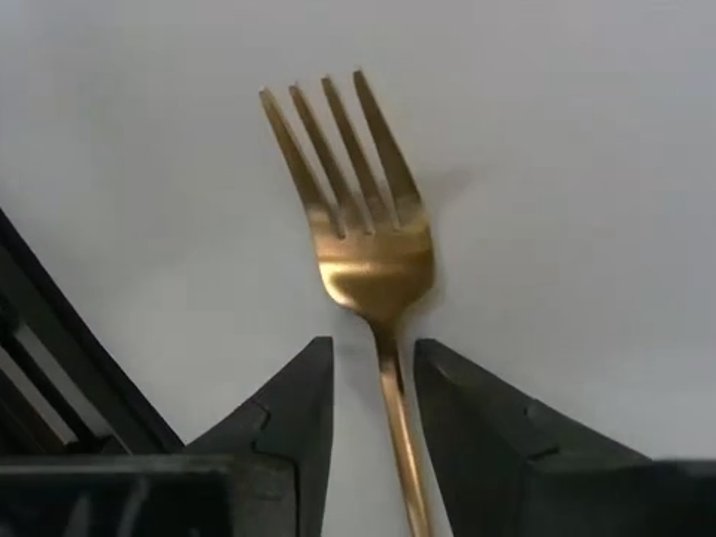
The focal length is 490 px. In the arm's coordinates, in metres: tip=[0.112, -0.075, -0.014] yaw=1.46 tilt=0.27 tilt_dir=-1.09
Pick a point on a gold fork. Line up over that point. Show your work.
Gold fork: pixel (375, 251)
Spot straight below the gripper: (378, 357)
Gap right in the image ≈ -0.001 m
Gap up in the image ≈ 0.029 m
Image right, in the arm's axes = (cos(yaw), sin(yaw)) = (cos(1.46), sin(1.46)) = (0.111, 0.994)
Image up, in the arm's axes = (-sin(yaw), cos(yaw)) = (-0.994, 0.111)
Move = gap right × image right + gap up × image up = -0.001 × (0.111, 0.994) + 0.029 × (-0.994, 0.111) = (-0.029, 0.002) m
Goal = tip + move = (0.112, -0.075) + (-0.029, 0.002) = (0.083, -0.073) m
Distance to move = √((-0.029)² + 0.002²) = 0.029 m
Lined up before the move (within 0.02 m)? 0.029 ≥ 0.02, so no
